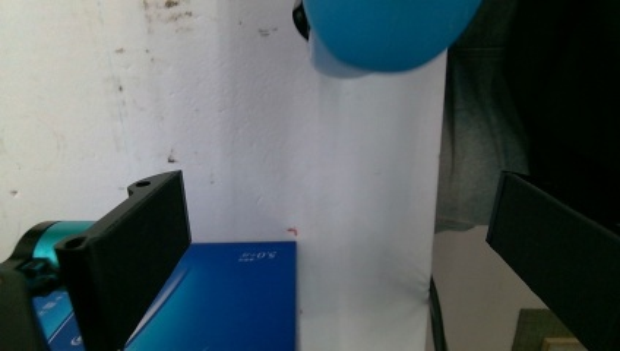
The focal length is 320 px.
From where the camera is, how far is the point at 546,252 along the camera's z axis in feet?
0.257

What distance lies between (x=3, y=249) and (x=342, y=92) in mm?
367

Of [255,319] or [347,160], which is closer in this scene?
[255,319]

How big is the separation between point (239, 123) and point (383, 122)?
134mm

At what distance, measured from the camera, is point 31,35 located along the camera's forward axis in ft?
0.879

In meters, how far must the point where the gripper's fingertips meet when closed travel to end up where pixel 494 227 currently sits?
0.051

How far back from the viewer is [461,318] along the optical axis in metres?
1.114

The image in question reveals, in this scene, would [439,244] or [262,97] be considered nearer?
[262,97]

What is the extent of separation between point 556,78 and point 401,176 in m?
0.181

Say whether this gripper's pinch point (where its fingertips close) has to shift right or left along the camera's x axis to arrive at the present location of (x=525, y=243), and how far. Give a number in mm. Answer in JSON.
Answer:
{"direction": "right", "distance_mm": 48}

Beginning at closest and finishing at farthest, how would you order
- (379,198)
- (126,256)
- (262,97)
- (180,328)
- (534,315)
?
(126,256), (180,328), (262,97), (379,198), (534,315)

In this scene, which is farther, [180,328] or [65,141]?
[65,141]

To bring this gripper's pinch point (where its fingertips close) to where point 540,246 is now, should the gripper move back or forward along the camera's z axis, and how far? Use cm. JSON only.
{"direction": "back", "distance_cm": 3.4}

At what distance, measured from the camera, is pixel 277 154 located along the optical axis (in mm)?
301

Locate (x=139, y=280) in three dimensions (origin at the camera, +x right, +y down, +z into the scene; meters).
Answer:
(-0.040, 0.024, 0.074)

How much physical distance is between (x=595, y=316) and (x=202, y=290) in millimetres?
233

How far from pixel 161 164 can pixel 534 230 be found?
0.295m

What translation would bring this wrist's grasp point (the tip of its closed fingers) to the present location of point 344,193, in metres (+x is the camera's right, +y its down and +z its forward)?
(0.024, 0.010, 0.200)

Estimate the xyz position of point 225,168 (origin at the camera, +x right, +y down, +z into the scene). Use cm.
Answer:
(-8.0, -0.6, 30.2)

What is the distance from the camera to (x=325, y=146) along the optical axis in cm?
30.1

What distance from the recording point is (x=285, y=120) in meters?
0.293

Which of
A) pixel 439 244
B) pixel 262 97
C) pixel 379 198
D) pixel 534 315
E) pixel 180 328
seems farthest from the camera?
pixel 534 315

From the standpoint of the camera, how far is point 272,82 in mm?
284

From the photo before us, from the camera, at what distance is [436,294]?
1.136 ft

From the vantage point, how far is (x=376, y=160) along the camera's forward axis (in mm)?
306

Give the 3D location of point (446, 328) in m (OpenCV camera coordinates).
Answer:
(0.488, 0.546, 1.127)

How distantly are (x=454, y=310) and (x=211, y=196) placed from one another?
109.6cm
